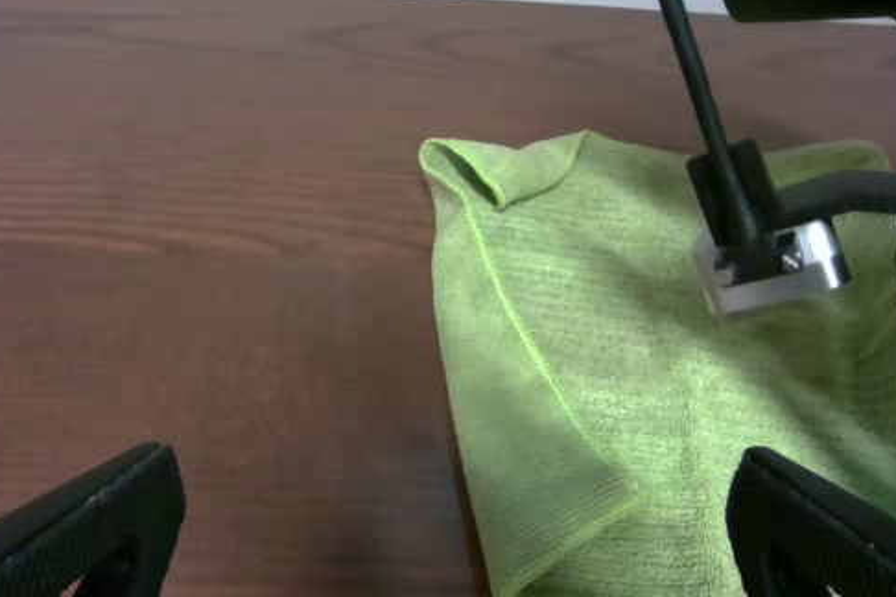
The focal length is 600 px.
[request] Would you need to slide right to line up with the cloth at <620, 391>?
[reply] Yep.
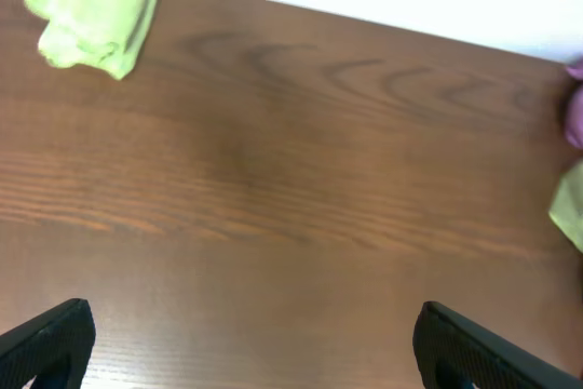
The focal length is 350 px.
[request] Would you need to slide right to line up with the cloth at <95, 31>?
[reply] Nope.
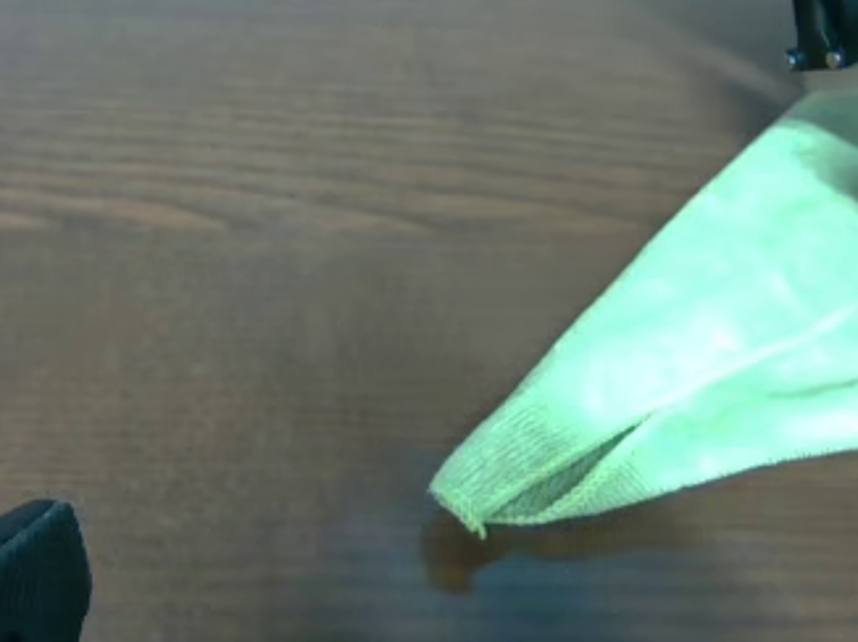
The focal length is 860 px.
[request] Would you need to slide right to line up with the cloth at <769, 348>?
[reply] Yep.
